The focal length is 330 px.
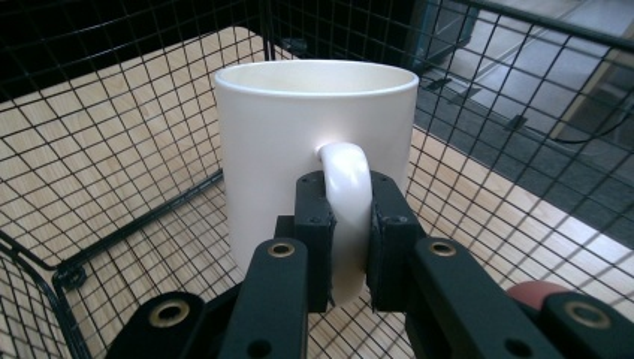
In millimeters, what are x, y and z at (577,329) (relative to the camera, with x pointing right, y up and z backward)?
(39, -23, -49)

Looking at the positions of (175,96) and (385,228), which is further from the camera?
(175,96)

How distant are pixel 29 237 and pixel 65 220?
24 millimetres

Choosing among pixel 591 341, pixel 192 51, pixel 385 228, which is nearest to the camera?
pixel 591 341

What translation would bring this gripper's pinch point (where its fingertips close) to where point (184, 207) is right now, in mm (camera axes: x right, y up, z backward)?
(-115, -16, -149)

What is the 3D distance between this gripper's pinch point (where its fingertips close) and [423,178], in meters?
0.192

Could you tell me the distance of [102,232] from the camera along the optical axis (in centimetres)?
24.5

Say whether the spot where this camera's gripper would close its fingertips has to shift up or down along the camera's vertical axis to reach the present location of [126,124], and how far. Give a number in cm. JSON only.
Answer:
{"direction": "up", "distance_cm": 6.3}

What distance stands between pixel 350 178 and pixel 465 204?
0.723ft

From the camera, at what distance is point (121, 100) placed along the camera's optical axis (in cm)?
36.7

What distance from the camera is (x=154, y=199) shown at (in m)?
0.267

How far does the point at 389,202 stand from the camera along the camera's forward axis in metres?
0.079

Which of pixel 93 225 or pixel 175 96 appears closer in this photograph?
pixel 93 225

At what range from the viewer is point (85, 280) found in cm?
21.9

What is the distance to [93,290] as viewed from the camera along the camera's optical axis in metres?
0.212

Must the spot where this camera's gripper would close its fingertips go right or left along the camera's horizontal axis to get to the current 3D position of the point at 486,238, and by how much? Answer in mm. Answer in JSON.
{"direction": "right", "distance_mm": 120}

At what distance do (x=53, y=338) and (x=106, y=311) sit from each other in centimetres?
2.8

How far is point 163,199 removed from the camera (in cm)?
26.8

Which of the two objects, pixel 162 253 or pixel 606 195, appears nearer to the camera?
pixel 162 253

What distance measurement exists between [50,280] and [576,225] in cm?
39.0

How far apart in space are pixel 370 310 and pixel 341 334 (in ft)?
0.077

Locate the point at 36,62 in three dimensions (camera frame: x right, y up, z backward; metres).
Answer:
(-0.482, 0.202, -0.557)

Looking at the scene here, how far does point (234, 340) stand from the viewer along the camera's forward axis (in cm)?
4.6

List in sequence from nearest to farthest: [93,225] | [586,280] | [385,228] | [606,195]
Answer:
1. [385,228]
2. [586,280]
3. [93,225]
4. [606,195]

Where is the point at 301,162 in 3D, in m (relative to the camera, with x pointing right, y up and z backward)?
(-0.004, 0.005, -0.094)

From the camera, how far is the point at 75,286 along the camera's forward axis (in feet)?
0.701
